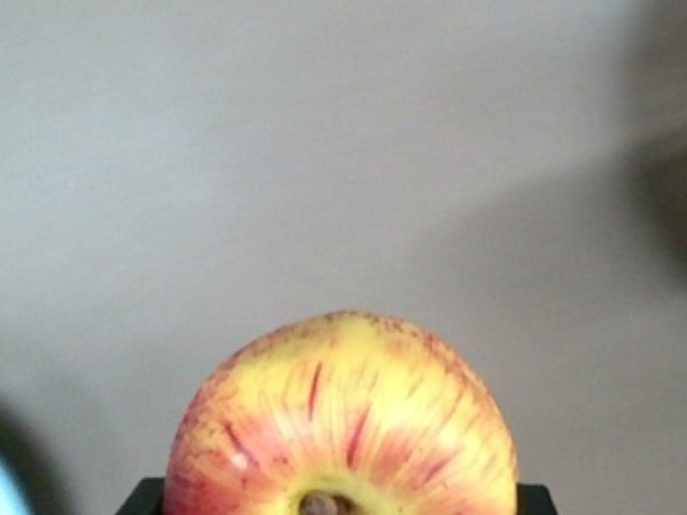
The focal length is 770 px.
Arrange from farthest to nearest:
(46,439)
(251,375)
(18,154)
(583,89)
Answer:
(46,439) → (18,154) → (583,89) → (251,375)

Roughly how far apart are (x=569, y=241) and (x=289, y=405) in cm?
25.5

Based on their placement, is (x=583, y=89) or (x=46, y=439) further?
(x=46, y=439)

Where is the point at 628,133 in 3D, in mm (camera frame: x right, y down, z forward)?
(132, -57, 344)

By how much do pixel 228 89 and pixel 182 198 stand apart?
0.180ft

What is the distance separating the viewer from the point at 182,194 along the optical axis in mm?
364

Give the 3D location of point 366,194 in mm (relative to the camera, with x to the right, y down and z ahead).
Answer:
(11, -30, 358)

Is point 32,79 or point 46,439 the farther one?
point 46,439

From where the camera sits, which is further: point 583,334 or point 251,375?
point 583,334

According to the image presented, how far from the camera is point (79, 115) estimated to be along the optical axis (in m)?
0.360

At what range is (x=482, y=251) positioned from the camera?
1.179 ft

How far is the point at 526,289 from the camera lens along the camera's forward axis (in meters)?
0.361

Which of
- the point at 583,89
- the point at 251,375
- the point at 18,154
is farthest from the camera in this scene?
the point at 18,154

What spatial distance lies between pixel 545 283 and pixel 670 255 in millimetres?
60

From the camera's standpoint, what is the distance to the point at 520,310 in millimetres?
364

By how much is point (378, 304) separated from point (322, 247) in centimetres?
3.8

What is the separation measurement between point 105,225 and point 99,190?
0.056 ft

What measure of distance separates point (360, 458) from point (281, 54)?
256 millimetres

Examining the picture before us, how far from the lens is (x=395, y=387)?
0.430ft

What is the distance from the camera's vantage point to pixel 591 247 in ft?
1.167

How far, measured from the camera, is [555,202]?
1.157 ft

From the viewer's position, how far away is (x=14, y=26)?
35.4cm

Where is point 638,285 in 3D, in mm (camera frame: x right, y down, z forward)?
(141, 13, 357)
